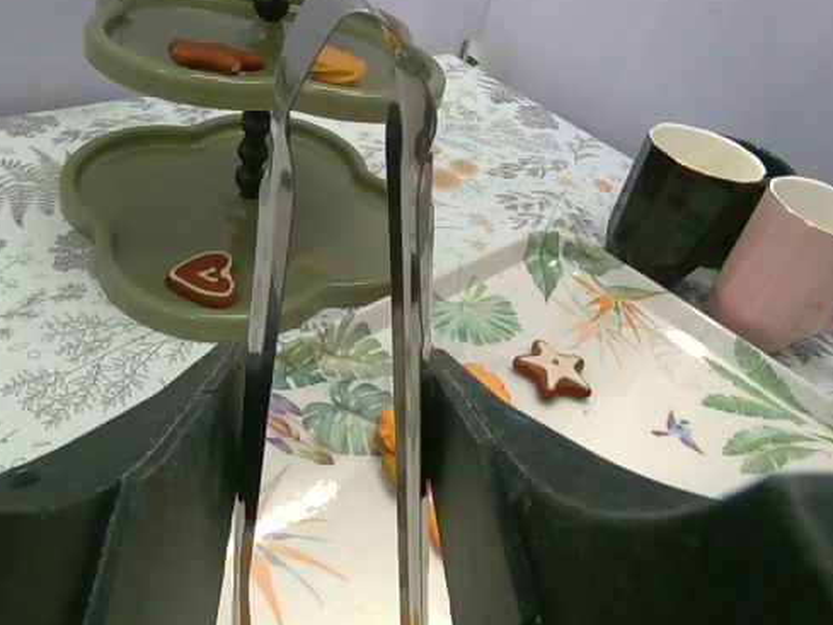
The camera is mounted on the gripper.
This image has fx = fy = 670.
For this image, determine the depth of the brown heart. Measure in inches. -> 17.0
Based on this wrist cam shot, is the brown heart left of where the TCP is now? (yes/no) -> Yes.
